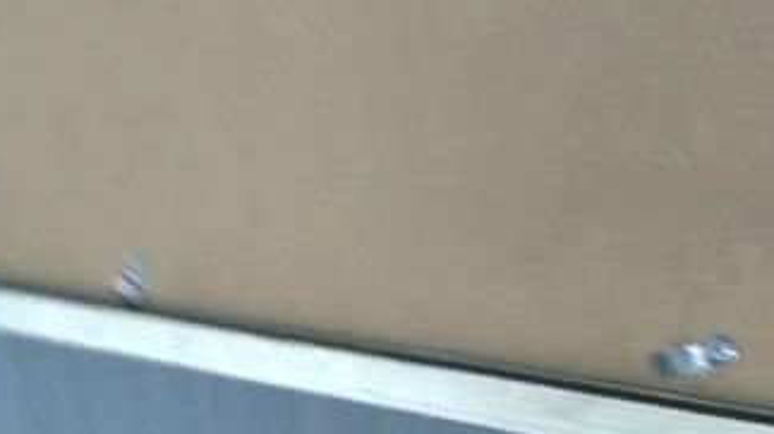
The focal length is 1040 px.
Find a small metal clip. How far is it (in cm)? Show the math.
Location: (700, 356)
Edge pixels: (652, 369), (736, 350)
Size in pixels = sqrt((736 - 652)**2 + (369 - 350)**2) = 86 px
Physical size ~ 2.2 cm
Distance from the camera = focal length * physical size / size in pixels = 1040 * 2.2 / 86 = 26.6 cm
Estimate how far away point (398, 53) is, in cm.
27.6
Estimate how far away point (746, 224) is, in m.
0.25
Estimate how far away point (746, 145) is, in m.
0.24
